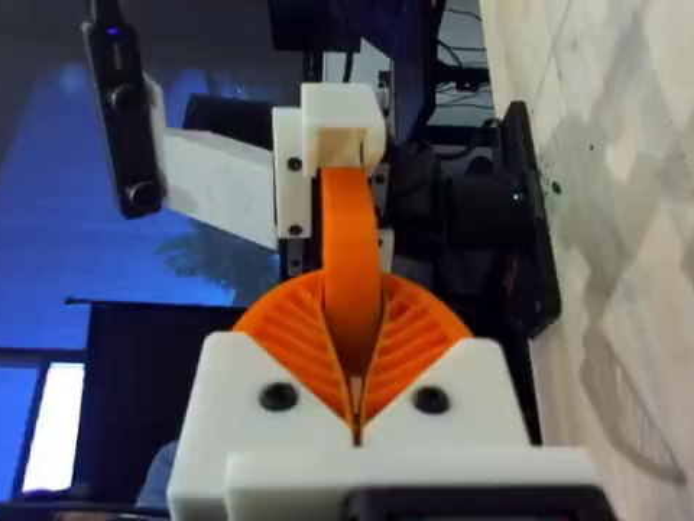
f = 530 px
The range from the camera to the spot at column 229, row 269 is 252 cm.
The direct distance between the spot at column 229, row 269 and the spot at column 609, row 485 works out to 233 cm.
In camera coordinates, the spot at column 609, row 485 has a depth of 31 cm.
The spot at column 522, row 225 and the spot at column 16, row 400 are 254 cm apart.
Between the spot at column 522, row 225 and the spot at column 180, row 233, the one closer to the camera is the spot at column 522, row 225.
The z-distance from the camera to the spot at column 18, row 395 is 231 cm.
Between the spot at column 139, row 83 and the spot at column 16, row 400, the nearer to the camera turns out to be the spot at column 139, row 83.
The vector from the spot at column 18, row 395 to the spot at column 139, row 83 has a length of 249 cm.
